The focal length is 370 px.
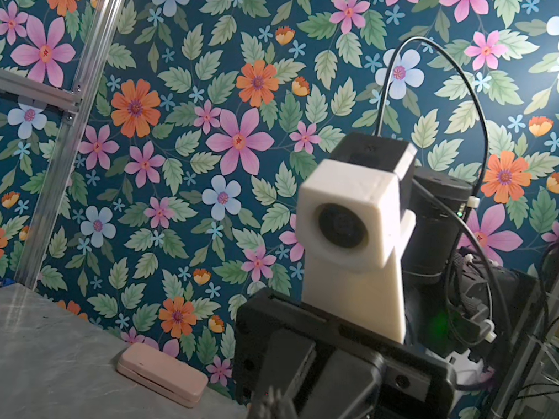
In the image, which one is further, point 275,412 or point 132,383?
point 132,383

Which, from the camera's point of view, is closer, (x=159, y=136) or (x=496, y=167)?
(x=496, y=167)

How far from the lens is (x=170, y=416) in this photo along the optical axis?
0.630 m

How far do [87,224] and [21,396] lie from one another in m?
0.385

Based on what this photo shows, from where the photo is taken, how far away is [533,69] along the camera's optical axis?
2.211ft

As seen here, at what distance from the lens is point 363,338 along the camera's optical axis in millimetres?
177

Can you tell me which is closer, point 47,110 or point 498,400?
point 498,400

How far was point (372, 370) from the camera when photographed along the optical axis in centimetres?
15.3

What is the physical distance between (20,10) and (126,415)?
66.7cm

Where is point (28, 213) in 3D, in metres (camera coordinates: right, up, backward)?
(-0.564, -0.009, -0.822)

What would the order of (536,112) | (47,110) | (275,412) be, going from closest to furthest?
(275,412)
(536,112)
(47,110)

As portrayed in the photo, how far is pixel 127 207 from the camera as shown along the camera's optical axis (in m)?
0.830

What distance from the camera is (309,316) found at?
0.607 ft

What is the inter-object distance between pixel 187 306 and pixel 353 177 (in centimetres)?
75.1

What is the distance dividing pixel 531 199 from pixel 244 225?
552mm

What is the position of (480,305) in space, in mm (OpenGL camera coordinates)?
(150, -67, -279)

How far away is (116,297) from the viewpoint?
0.845 meters

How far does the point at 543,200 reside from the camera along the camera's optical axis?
0.686 m

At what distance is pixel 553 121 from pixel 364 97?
33.9 cm

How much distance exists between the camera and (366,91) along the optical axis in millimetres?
725

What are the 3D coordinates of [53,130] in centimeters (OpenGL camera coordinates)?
(-49.4, 16.0, -80.0)

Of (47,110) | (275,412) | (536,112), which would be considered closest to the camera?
(275,412)

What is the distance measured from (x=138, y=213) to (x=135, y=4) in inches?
16.80
